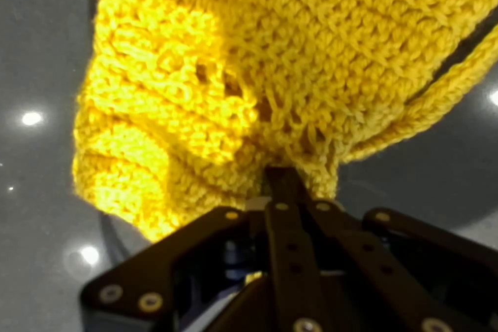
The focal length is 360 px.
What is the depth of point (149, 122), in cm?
17.2
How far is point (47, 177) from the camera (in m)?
0.230
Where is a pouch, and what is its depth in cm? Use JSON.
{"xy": [336, 42], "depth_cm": 15.2}
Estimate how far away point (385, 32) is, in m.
0.147
